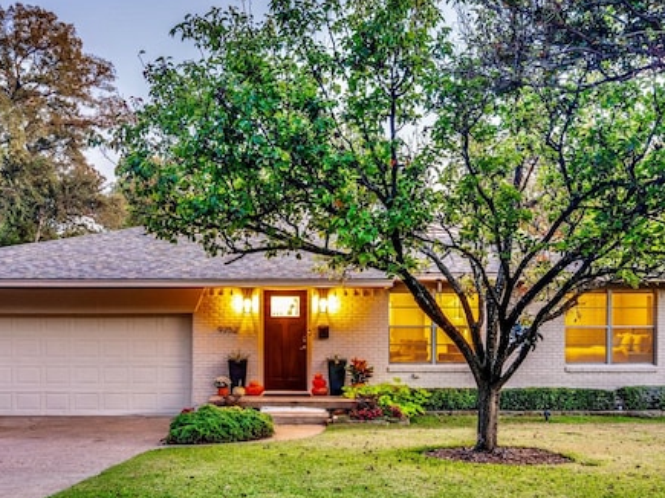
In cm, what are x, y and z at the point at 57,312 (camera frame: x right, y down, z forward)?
(-529, 122, 1426)

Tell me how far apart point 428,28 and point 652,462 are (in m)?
5.86

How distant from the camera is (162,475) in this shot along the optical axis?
7.95m

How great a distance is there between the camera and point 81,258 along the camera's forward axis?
14.7 m

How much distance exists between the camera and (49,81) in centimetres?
3254

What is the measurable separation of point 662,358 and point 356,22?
1053 centimetres

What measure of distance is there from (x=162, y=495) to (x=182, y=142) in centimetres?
373

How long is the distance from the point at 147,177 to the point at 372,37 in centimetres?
291

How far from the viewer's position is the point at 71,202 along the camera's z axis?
33650 mm

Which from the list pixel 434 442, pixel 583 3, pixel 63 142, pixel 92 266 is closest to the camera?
pixel 583 3

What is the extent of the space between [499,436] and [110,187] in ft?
93.8

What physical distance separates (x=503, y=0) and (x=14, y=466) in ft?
25.7

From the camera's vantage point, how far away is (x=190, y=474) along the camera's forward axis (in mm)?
8084

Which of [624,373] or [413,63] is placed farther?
[624,373]

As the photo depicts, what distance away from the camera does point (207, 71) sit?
345 inches

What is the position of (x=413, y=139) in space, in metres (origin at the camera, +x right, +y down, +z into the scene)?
(1.03, -1.39, 9.74)

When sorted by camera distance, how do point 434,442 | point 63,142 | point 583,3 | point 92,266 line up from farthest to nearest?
point 63,142, point 92,266, point 434,442, point 583,3

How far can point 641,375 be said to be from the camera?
15.4 meters

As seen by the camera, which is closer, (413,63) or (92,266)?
(413,63)

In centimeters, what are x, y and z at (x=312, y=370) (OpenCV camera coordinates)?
(-39, 236, 1460)

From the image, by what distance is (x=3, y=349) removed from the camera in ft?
47.1

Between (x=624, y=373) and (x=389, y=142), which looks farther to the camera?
(x=624, y=373)

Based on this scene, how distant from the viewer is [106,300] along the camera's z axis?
46.8 ft
